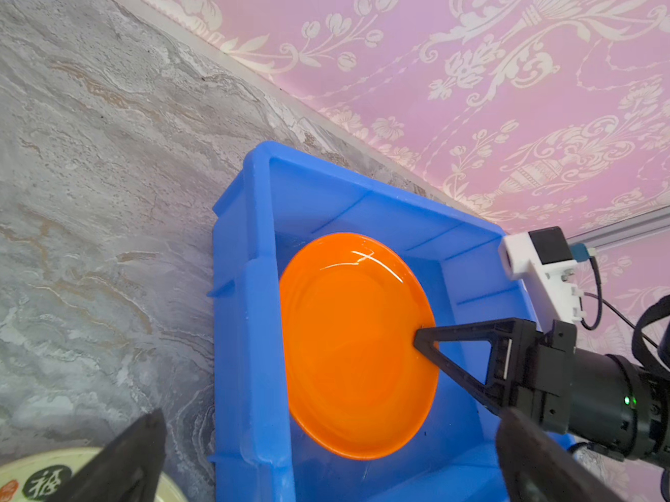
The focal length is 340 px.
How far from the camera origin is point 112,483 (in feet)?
0.25

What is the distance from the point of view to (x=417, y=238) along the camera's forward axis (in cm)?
39.3

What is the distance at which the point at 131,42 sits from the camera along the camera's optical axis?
0.28 metres

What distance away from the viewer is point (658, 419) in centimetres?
21.9

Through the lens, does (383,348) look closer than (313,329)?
No

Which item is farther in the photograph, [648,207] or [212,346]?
[648,207]

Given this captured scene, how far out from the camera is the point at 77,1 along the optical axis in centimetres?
26.3

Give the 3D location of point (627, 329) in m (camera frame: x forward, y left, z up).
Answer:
(0.723, -0.606, -0.150)

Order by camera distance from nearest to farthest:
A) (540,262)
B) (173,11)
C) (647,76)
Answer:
(540,262) → (173,11) → (647,76)

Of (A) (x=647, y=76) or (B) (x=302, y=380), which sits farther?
(A) (x=647, y=76)

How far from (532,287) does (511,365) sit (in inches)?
2.90

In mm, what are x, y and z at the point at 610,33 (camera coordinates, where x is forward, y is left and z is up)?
(370, -305, 226)

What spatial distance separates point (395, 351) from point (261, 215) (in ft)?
0.54

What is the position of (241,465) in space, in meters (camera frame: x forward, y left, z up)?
(0.191, 0.051, -0.109)

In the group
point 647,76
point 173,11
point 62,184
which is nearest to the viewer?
point 62,184

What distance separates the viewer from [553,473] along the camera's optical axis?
73 millimetres

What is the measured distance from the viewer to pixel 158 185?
0.26 meters

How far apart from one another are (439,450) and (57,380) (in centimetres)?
33.8

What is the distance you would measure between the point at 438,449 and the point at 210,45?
1.531 ft

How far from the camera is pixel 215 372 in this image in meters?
0.24

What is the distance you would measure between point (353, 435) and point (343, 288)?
0.320ft

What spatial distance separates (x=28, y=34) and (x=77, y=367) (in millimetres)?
220

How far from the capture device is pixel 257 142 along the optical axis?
34.2cm
